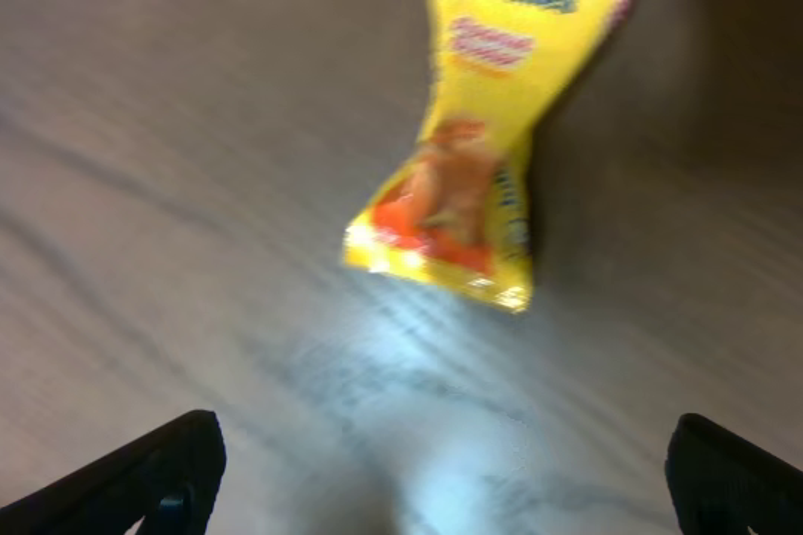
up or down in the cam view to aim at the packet up
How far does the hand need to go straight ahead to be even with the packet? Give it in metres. 0.068
